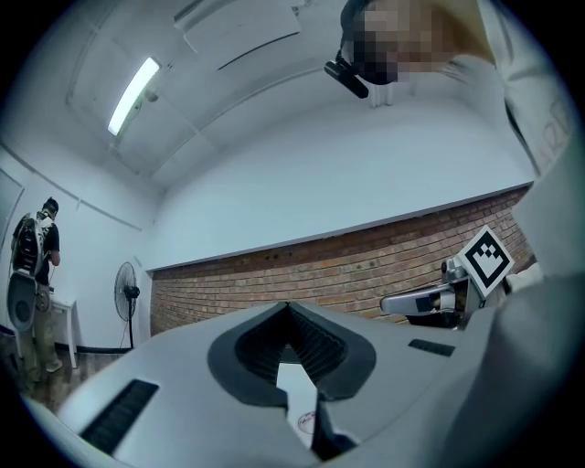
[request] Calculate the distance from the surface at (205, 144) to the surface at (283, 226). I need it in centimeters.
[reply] Approximately 206.8 centimeters.
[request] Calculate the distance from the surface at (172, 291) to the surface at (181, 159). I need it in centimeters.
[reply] Approximately 218.0 centimeters.
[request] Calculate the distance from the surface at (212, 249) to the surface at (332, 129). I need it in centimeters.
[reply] Approximately 172.8 centimeters.
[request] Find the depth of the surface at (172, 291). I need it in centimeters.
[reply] The depth is 147.3 centimeters.
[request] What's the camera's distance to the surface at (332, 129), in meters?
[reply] Depth: 1.237 meters.
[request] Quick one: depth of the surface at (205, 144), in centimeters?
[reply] The surface at (205, 144) sits about 176.9 centimeters away.
